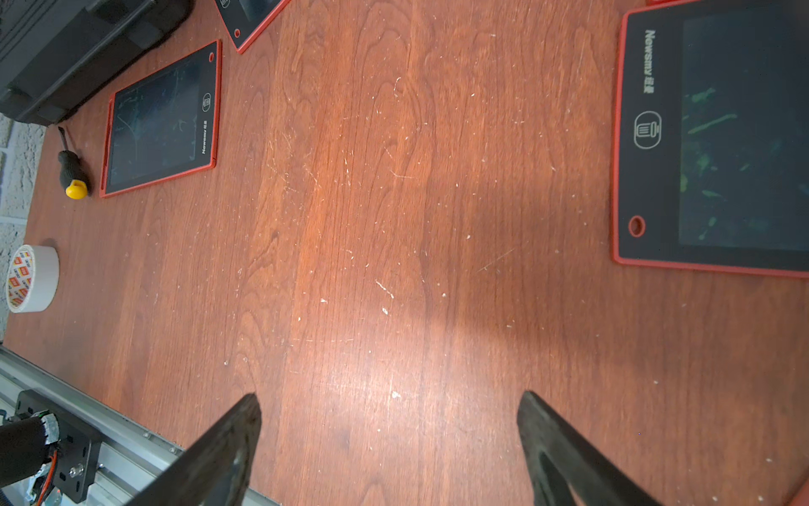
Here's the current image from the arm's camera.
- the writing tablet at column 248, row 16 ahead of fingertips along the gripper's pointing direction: 30.4 centimetres
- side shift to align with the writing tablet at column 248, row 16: 15.6 centimetres left
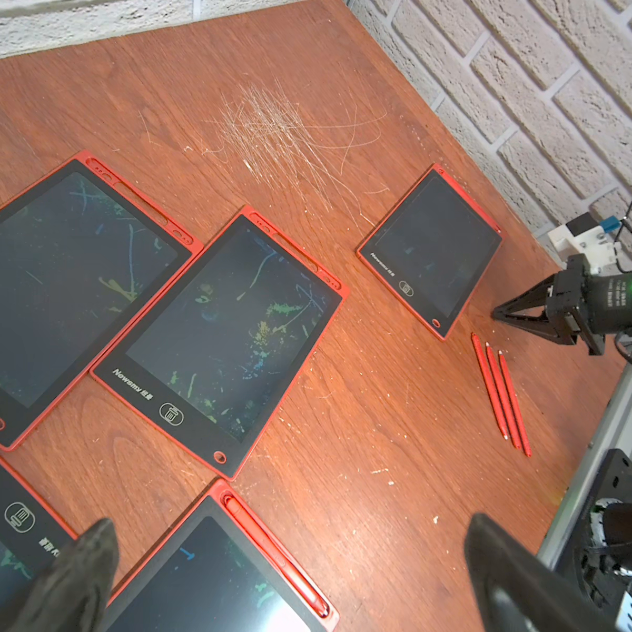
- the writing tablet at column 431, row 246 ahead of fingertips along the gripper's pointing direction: 38.5 centimetres
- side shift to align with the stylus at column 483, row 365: 22.2 centimetres right
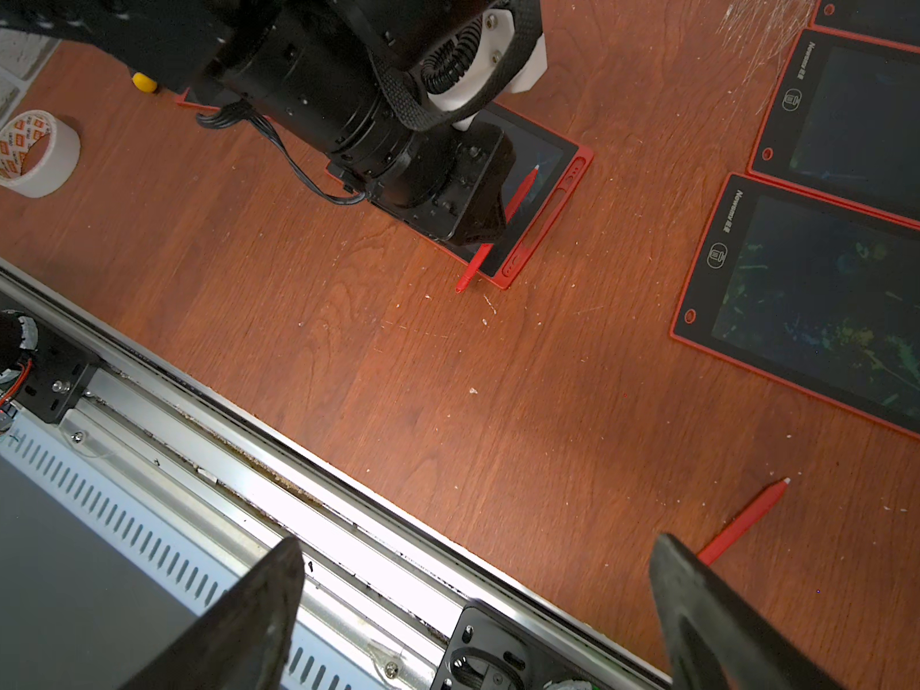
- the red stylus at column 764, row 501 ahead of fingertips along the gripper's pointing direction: 13.5 centimetres
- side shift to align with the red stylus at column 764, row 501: 19.8 centimetres right
